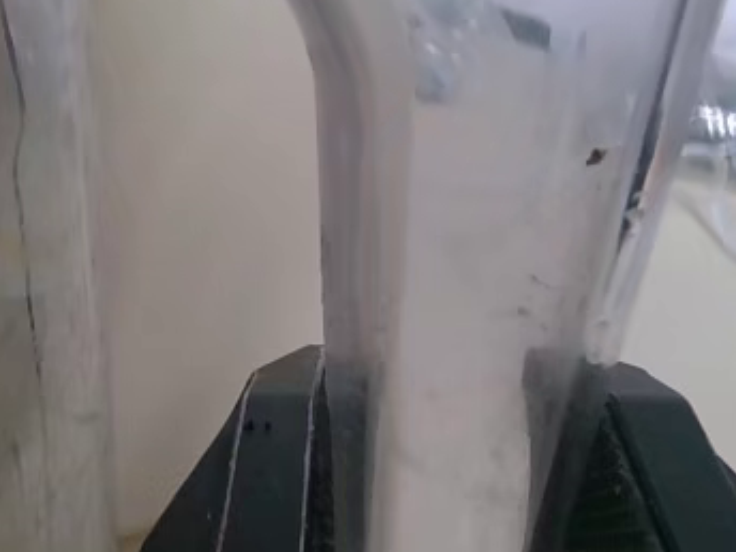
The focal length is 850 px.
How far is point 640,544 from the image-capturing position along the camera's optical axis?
66 millimetres

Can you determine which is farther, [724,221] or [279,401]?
[724,221]

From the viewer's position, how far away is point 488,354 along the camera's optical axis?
0.072 metres

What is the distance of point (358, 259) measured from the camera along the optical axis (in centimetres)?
7.3

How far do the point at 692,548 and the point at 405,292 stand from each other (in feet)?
0.096

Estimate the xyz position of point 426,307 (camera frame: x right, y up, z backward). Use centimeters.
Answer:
(0.5, -0.3, -7.0)

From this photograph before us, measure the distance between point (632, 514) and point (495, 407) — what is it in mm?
14

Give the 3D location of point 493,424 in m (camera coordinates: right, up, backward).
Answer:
(0.011, -0.013, -0.075)

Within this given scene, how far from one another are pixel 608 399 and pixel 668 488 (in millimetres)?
12

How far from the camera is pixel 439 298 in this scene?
0.070 meters

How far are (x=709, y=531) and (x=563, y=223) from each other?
2.6 centimetres

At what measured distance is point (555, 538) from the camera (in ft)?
0.270

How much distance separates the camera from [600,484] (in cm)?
7.4

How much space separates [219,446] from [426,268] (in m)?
0.023

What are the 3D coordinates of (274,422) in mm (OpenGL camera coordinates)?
(-8, -13, -74)

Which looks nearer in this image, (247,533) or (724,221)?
(247,533)

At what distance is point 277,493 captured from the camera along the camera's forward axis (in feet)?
0.218

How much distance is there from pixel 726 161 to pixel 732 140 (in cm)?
1.1

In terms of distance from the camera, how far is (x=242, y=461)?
2.73 inches

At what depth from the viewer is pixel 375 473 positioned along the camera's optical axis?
0.078 meters

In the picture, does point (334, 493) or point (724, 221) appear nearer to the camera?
point (334, 493)
